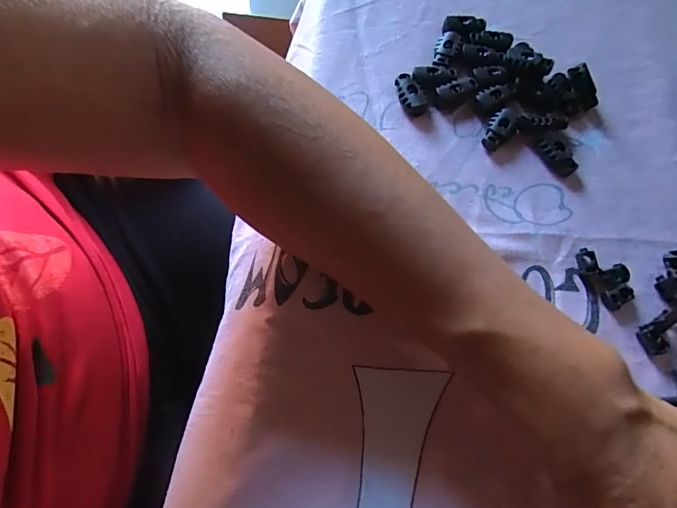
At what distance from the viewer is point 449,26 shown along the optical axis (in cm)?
28.2

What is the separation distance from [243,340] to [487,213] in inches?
6.07

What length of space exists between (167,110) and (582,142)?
0.242 metres

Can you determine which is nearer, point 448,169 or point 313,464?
point 313,464

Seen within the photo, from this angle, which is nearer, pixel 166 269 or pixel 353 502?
pixel 353 502

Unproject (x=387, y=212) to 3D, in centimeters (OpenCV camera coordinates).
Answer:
(1.8, -1.5, 15.5)

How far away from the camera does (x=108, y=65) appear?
0.461 ft

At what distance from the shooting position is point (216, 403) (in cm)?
20.9

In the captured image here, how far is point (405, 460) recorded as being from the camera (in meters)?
0.190

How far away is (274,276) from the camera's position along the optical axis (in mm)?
220

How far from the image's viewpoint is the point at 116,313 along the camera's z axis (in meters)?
0.243

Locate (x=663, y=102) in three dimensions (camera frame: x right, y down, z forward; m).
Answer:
(0.215, -0.100, 0.273)

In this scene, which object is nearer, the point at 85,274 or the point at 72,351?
the point at 72,351

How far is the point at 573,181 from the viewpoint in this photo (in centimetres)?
24.9

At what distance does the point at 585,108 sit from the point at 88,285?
32.1cm

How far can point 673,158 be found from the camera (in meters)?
0.257

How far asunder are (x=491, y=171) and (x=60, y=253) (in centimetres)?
25.1

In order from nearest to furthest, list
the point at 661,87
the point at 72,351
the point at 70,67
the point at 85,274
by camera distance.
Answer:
the point at 70,67 < the point at 72,351 < the point at 85,274 < the point at 661,87

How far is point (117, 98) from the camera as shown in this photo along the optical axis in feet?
0.483

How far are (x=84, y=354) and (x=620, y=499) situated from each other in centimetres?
23.9

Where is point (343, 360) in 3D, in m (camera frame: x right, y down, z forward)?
(0.003, 0.053, 0.205)

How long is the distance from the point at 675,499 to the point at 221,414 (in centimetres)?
18.4

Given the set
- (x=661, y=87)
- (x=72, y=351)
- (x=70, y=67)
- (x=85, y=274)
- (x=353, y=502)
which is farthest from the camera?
(x=661, y=87)
